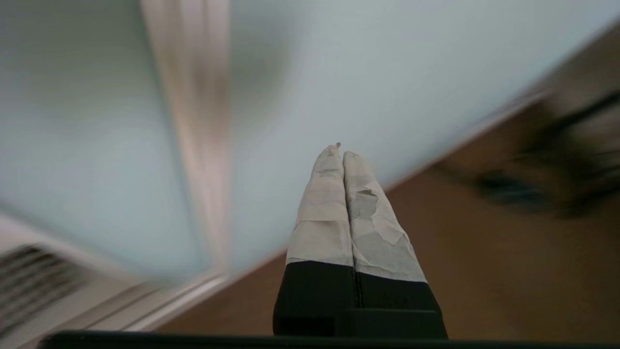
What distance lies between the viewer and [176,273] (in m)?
0.545

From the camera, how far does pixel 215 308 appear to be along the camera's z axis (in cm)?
81.2

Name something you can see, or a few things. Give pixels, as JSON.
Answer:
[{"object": "sliding wardrobe door", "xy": [368, 63]}]
